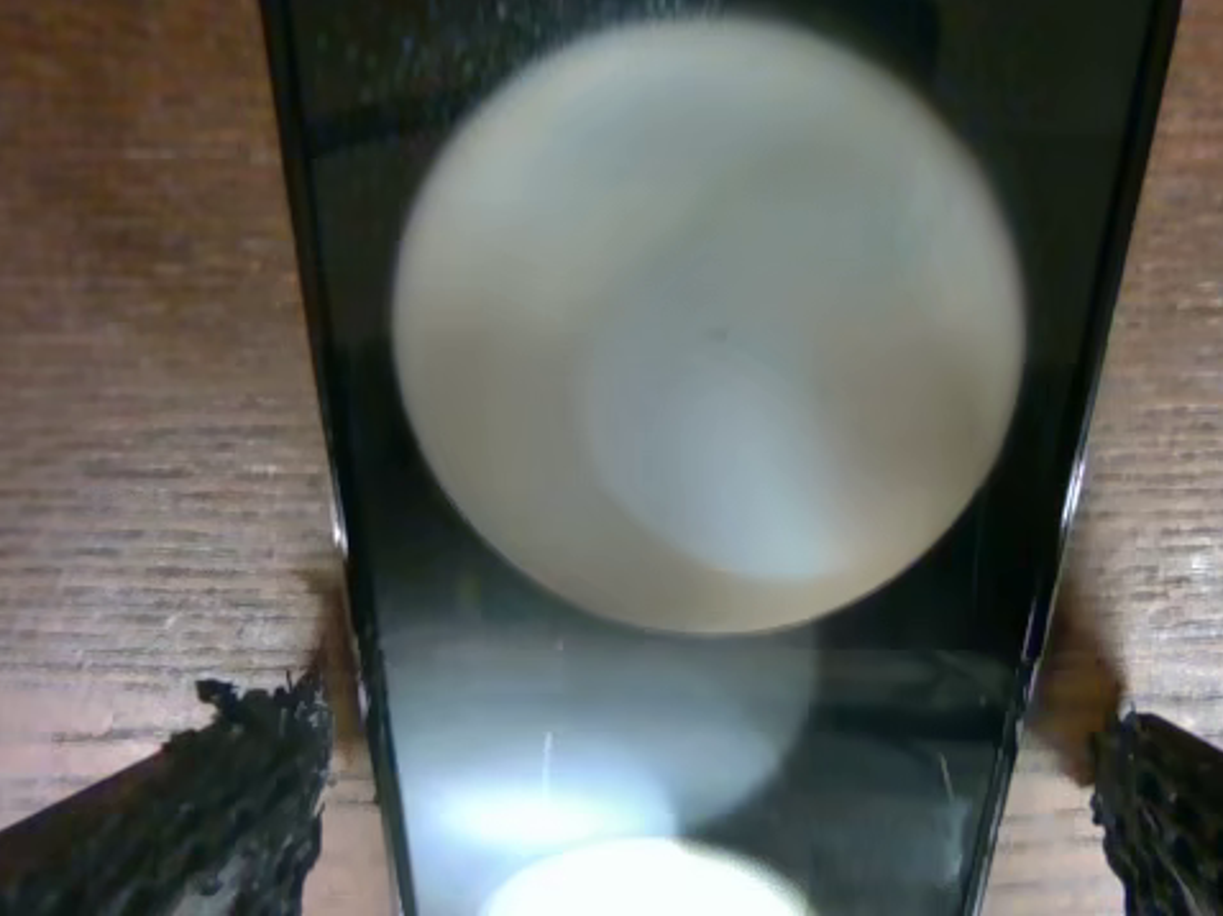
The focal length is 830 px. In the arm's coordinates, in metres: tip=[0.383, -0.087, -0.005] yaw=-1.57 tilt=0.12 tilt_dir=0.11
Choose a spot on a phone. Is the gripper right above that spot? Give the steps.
Phone: at (773, 763)
Where the gripper would land: (719, 742)
Gap right in the image ≈ 0.007 m
Gap up in the image ≈ -0.003 m
Image right, in the arm's axes = (cos(yaw), sin(yaw)) = (cos(-1.57), sin(-1.57)) = (0.001, -1.000)
Image up, in the arm's axes = (-sin(yaw), cos(yaw)) = (1.000, 0.001)
Move = gap right × image right + gap up × image up = 0.007 × (0.001, -1.000) + (-0.003) × (1.000, 0.001) = (-0.003, -0.007) m
Goal = tip + move = (0.383, -0.087) + (-0.003, -0.007) = (0.380, -0.094) m
Distance to move = √((-0.003)² + (-0.007)²) = 0.008 m
Lined up (within 0.02 m)? 0.008 < 0.02, so yes
